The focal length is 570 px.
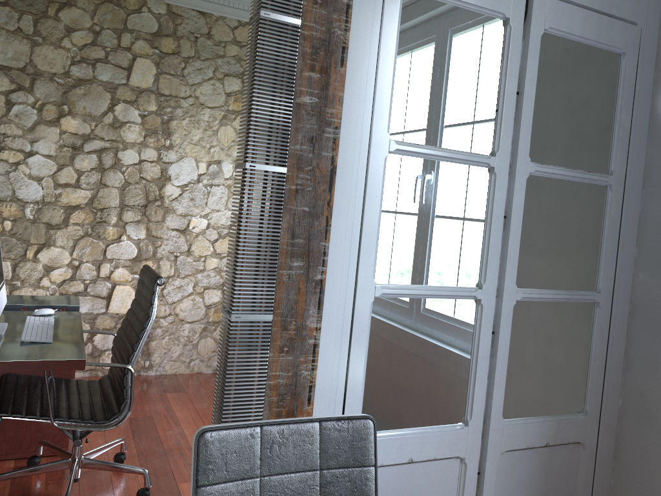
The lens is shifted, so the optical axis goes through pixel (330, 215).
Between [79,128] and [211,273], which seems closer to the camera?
[79,128]

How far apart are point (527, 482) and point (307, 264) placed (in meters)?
1.19

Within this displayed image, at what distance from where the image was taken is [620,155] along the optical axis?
210 centimetres

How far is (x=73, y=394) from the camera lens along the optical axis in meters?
2.57

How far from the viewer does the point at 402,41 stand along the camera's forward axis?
1699 mm

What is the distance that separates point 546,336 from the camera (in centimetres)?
201

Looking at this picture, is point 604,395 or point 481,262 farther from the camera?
point 604,395

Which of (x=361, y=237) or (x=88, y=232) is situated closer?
(x=361, y=237)

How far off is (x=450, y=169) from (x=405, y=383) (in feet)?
2.24

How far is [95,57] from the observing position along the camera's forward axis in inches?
159

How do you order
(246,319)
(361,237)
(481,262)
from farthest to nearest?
(481,262) > (361,237) > (246,319)

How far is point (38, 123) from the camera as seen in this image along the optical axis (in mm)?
3914

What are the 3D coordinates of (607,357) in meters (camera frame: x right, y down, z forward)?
(1.03, 0.53, 2.13)

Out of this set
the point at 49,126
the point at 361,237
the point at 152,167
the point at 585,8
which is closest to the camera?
the point at 361,237

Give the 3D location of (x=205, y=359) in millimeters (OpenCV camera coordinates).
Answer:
(-984, 1129, 4503)

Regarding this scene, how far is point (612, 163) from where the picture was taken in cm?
210

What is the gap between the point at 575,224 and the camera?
2.04 meters

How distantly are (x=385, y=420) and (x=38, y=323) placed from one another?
1.72m

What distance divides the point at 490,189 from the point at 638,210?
2.32ft

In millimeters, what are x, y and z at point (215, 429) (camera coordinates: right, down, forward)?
(-239, 445, 1194)

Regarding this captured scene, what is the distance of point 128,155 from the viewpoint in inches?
165

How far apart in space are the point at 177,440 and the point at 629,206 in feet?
8.57

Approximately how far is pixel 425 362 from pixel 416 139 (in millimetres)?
698
